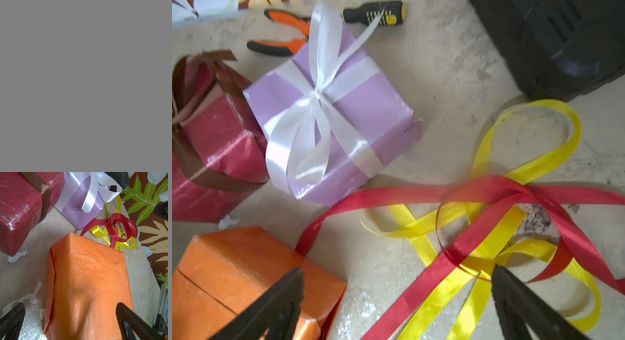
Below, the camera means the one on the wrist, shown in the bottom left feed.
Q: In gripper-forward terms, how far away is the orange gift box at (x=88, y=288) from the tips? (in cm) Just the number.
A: 2.1
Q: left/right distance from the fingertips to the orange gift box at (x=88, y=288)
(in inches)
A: right 0.8
